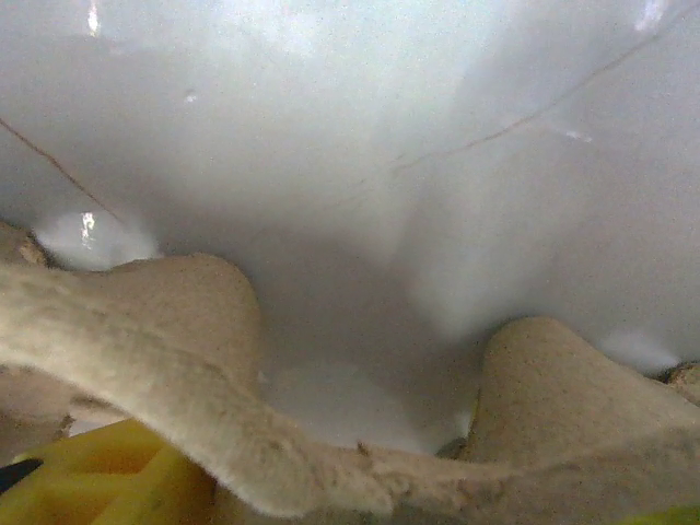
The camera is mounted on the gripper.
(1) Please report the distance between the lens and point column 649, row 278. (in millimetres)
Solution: 76 mm
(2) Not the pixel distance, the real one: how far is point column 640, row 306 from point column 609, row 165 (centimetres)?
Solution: 3.1 cm
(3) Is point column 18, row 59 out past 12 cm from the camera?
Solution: No
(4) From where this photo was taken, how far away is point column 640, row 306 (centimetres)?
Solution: 7.9 cm
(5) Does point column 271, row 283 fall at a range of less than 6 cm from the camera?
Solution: No
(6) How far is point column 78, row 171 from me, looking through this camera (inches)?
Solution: 2.8 in
